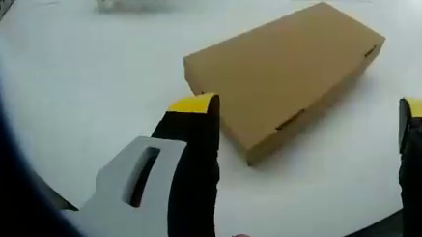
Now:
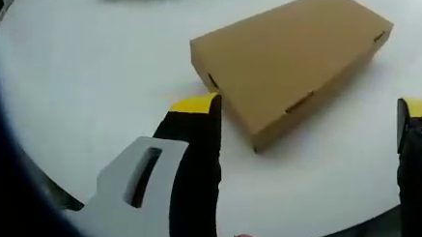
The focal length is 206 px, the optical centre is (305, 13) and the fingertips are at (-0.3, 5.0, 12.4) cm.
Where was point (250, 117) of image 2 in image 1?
[243, 133]
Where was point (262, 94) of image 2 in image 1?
[254, 111]
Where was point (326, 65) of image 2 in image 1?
[317, 81]
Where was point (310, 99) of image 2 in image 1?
[301, 116]
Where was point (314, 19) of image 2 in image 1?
[305, 35]
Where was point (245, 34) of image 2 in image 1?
[237, 51]
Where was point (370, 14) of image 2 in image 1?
[362, 29]
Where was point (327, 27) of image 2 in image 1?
[318, 43]
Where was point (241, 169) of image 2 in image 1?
[236, 181]
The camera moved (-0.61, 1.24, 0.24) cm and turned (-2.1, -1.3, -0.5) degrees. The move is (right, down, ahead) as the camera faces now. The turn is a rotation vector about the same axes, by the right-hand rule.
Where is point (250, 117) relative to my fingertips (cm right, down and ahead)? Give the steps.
Same point in image 1: (243, 133)
Lens distortion: too large to triangulate
Depth by eye ≈ 17.4 cm
Right of the camera ≈ -5.2 cm
Down from the camera ≈ 10.0 cm
Offset = (right, down, depth) - fingertips = (-5.2, 10.0, 17.4) - (-0.3, 5.0, 12.4) = (-4.9, 5.0, 5.0) cm
Between the fingers? no
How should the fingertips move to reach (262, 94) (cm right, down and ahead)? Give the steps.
Same point in image 1: (254, 111)
Lens distortion: too large to triangulate
Depth by eye ≈ 19.9 cm
Right of the camera ≈ -4.5 cm
Down from the camera ≈ 8.4 cm
Offset = (right, down, depth) - fingertips = (-4.5, 8.4, 19.9) - (-0.3, 5.0, 12.4) = (-4.2, 3.4, 7.5) cm
Between the fingers? no
